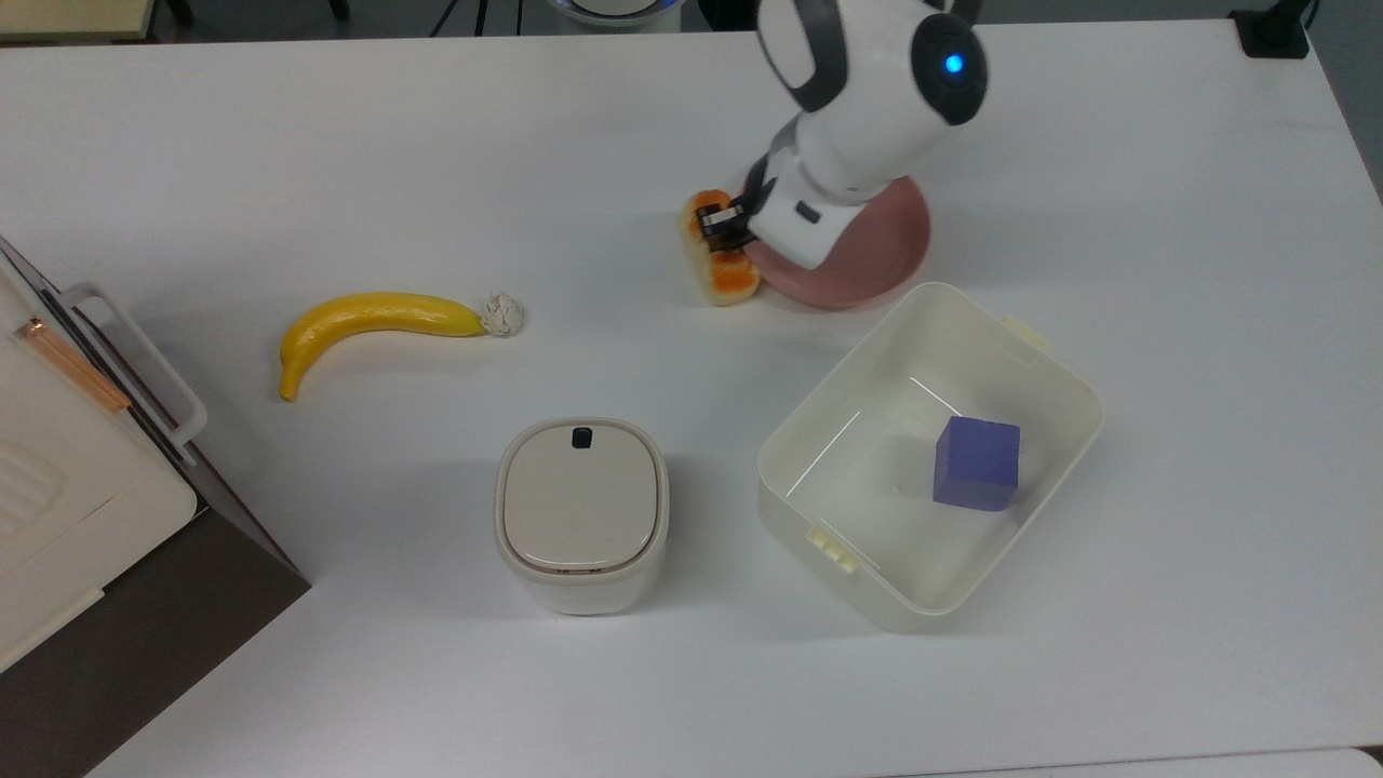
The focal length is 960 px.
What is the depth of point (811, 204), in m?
0.752
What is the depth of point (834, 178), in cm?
71.6
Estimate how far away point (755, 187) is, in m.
0.804
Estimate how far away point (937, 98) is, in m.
0.623
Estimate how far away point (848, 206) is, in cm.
74.8
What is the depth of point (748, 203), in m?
0.816
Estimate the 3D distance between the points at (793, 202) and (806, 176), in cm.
2.1
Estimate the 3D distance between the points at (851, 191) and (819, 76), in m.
0.096
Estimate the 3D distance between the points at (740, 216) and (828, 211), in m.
0.110
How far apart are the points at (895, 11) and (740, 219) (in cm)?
24.3
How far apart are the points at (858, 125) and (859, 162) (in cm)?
3.1
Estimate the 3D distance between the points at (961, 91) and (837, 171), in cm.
10.9
